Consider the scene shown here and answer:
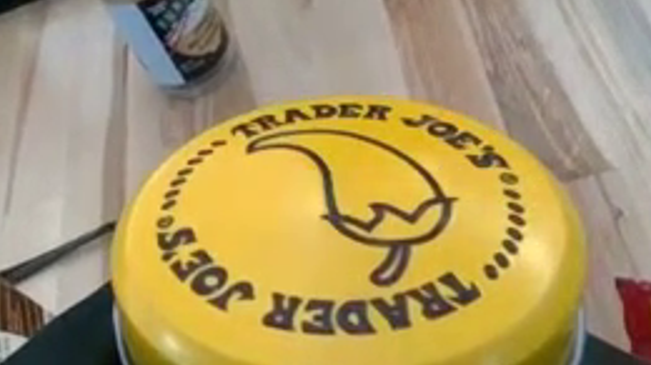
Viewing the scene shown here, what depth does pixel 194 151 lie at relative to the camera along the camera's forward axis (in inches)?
3.61

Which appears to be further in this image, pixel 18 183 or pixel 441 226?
pixel 18 183

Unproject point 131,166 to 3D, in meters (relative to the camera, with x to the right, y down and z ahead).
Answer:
(-0.122, -0.010, 0.497)

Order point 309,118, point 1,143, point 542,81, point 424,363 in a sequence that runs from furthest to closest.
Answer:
point 1,143, point 542,81, point 309,118, point 424,363

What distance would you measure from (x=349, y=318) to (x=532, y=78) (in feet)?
1.320

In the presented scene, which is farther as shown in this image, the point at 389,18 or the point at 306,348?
the point at 389,18

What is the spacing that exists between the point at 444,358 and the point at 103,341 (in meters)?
0.036

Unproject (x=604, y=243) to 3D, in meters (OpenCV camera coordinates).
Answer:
(0.127, 0.028, 0.389)

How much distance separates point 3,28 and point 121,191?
0.220m

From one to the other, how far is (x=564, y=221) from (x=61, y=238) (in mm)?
440

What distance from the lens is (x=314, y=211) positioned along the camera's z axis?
8.1 centimetres

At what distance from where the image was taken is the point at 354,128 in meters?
0.093

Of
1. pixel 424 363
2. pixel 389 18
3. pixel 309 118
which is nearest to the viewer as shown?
pixel 424 363

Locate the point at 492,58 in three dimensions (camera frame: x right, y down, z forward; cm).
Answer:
(9.1, -6.9, 46.7)

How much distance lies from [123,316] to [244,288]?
0.042ft

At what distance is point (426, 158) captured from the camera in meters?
0.088

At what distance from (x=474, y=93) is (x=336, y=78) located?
8.3 centimetres

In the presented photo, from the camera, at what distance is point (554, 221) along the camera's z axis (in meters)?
0.081

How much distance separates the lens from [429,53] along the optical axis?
0.482 meters

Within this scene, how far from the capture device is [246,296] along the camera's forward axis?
73 mm

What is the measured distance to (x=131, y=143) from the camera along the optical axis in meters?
0.507

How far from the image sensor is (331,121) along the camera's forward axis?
9.4 centimetres

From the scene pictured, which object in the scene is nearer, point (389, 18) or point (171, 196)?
point (171, 196)
